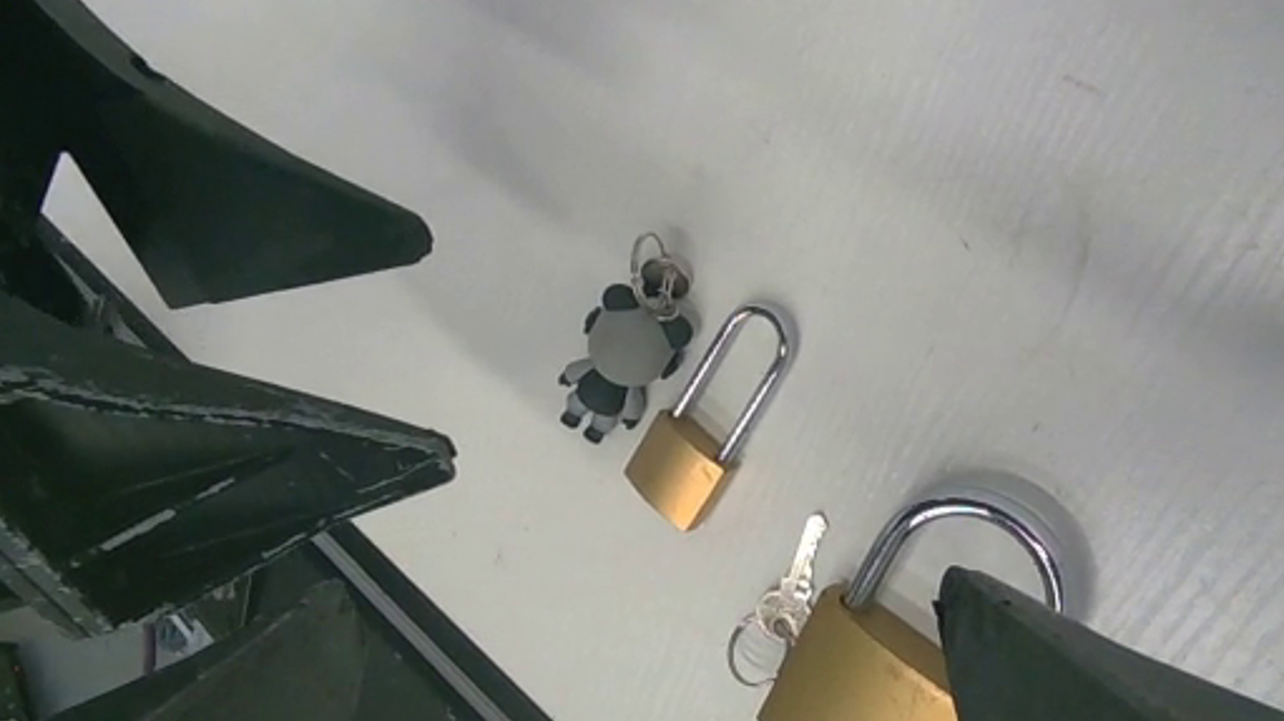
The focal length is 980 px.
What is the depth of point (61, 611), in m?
0.196
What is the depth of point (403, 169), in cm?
37.2
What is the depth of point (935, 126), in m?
0.242
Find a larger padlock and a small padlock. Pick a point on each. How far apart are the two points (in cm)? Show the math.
Larger padlock: pixel (860, 709), depth ≈ 26.8 cm
Small padlock: pixel (682, 471), depth ≈ 29.9 cm
Offset across the image ≈ 8.1 cm
Depth offset = 29.9 − 26.8 = 3.1 cm
Total distance = √(offset across the image² + depth offset²) = √(8.1² + 3.1²) = 8.7 cm
